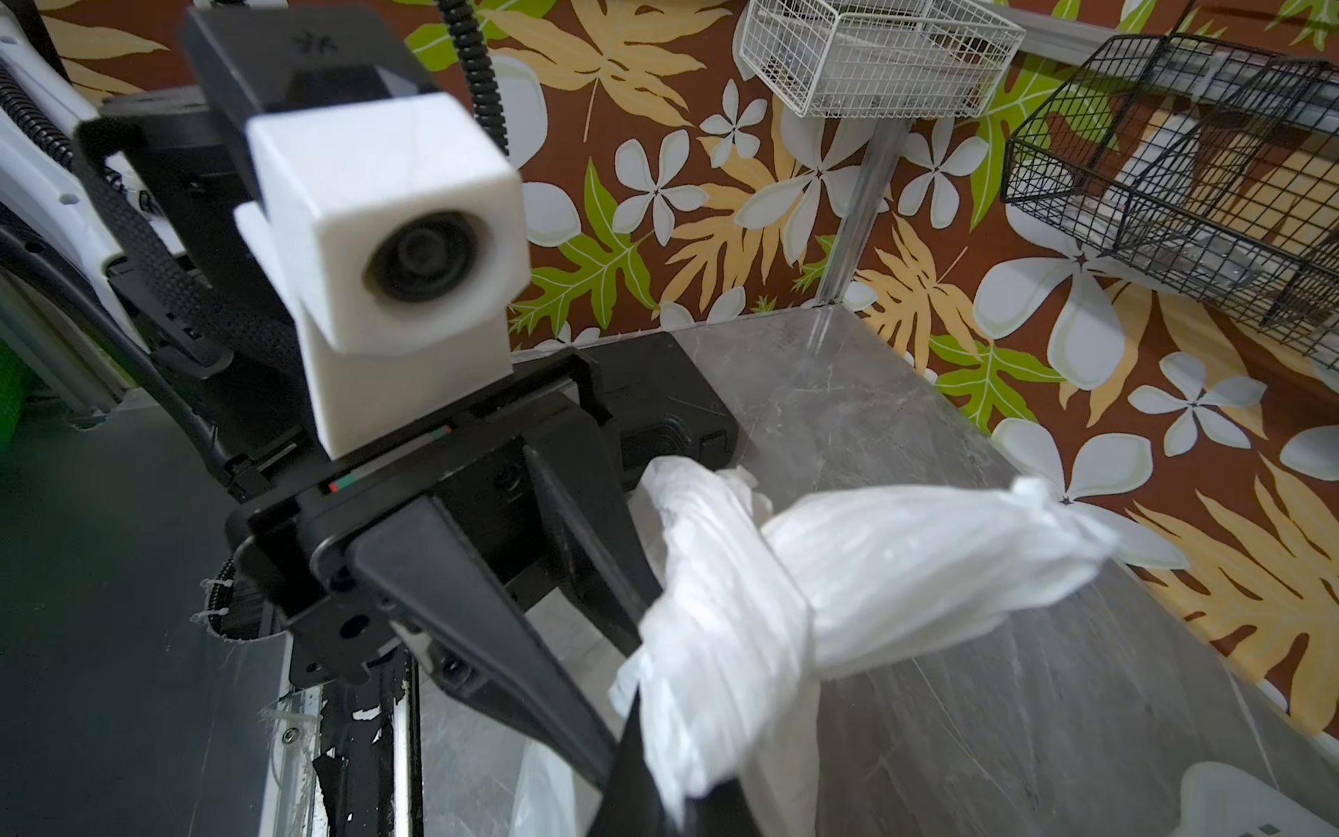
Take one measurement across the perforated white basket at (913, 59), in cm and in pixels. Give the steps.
Real span ≈ 29.6 cm
Edges: (743, 58), (1011, 58)
Span in the image = 1011 − 743 = 268 px
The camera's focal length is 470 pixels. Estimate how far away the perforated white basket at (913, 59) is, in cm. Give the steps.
Distance = focal length × real span / span in the image = 470 × 29.6 / 268 = 51.9 cm
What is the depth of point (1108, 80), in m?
0.473
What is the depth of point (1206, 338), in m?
0.454
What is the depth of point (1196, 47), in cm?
40.5
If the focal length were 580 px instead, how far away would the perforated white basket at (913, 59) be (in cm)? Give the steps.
Distance = focal length × real span / span in the image = 580 × 29.6 / 268 = 64.1 cm
